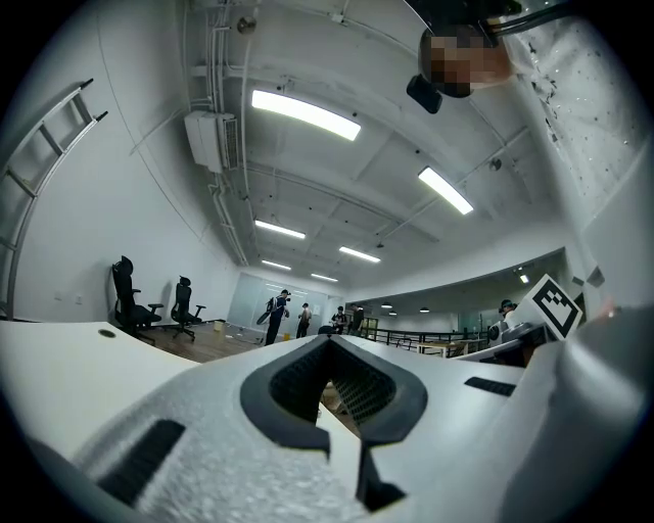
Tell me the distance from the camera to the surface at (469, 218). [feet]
9.5

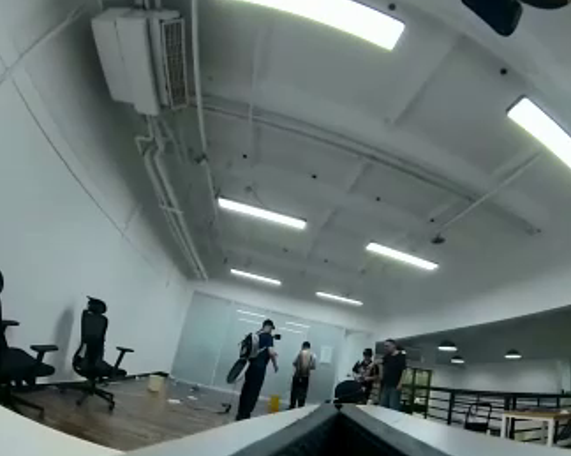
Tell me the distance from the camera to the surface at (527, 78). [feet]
4.9

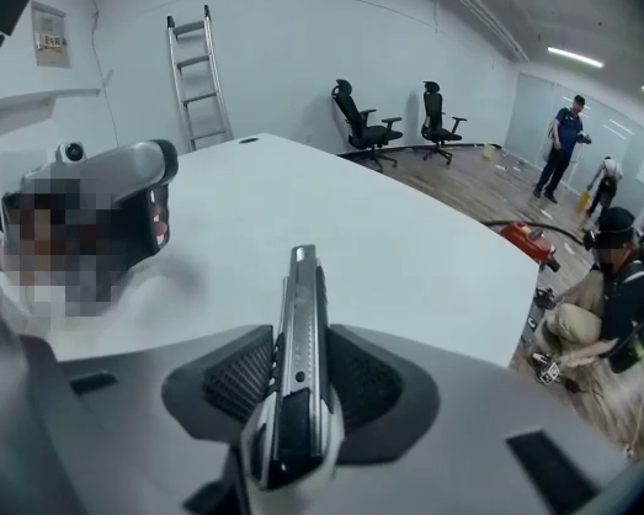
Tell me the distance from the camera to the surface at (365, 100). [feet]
6.4

